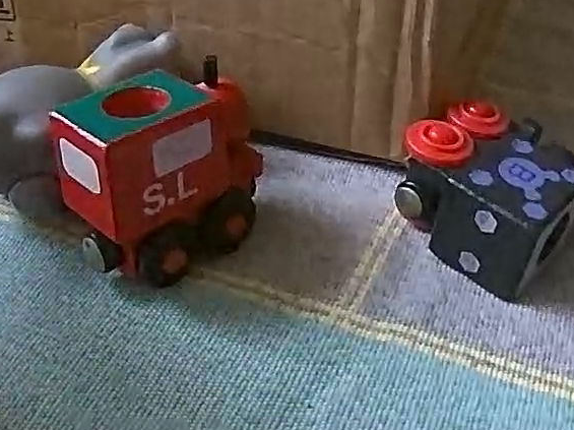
From this photo, how wide is the red toy train @ (160, 170)? Use a full sentence.
Answer: A grasp on the red toy train @ (160, 170) requires a jaw opening of about 51 millimeters.
Of the cardboard box and the red toy train @ (160, 170), which has the smaller depth? Use a full sentence.
Answer: Of the cardboard box and the red toy train @ (160, 170), the one in front from the camera's view is the red toy train.
